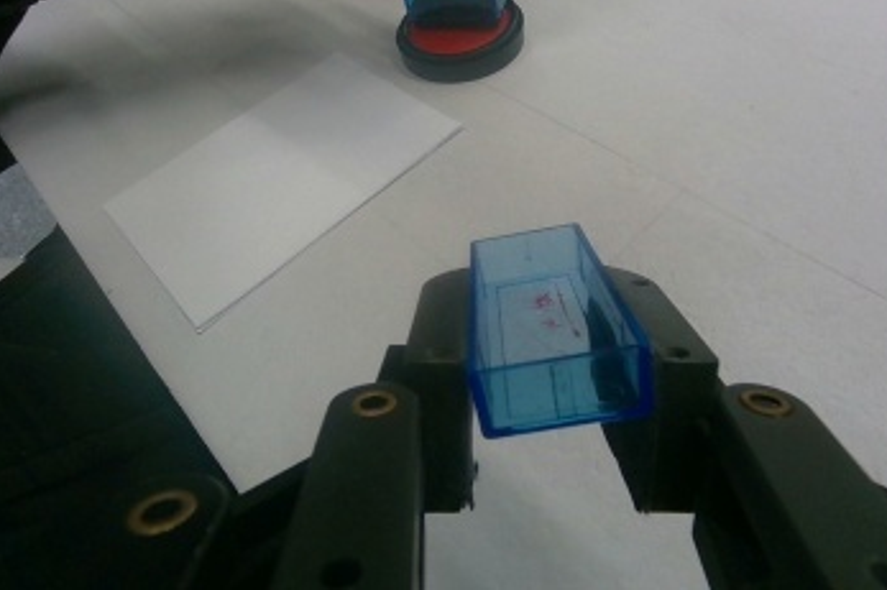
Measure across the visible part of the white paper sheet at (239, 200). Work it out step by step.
Physical size ≈ 14.5 cm
Edge pixels: (154, 267), (388, 84)
Size in pixels = sqrt((388 - 154)^2 + (267 - 84)^2) = 297 px
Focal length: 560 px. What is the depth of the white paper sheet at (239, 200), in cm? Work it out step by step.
Depth = focal length * physical size / size in pixels = 560 * 14.5 / 297 = 27.3 cm
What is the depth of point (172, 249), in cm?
24.9
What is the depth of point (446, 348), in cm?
8.1
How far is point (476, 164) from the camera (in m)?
0.25
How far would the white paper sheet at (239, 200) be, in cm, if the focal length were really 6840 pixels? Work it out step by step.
Depth = focal length * physical size / size in pixels = 6840 * 14.5 / 297 = 333.9 cm
